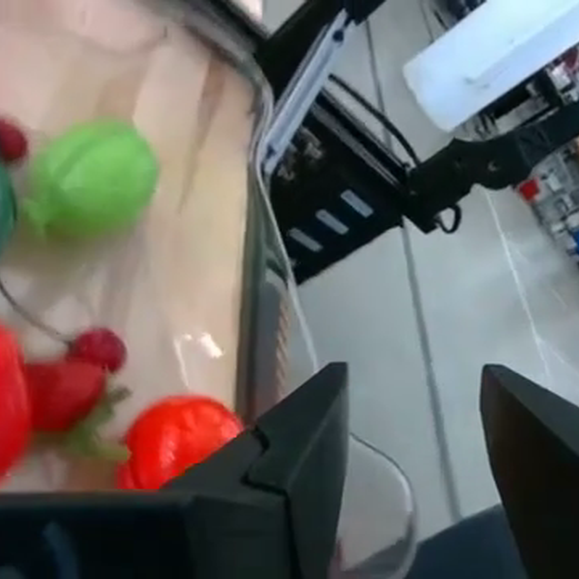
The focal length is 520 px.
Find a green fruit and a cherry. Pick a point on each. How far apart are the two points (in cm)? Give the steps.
Green fruit: pixel (95, 168), depth ≈ 23.6 cm
Cherry: pixel (95, 346), depth ≈ 22.3 cm
Gap in the image plane ≈ 8.0 cm
Depth gap = 23.6 - 22.3 = 1.3 cm
Total distance = sqrt(gap in the image plane^2 + depth gap^2) = sqrt(8.0^2 + 1.3^2) = 8.1 cm
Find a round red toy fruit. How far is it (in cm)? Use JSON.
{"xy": [188, 425], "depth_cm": 21.3}
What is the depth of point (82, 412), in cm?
19.7
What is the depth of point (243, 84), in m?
0.480
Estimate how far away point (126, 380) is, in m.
0.250
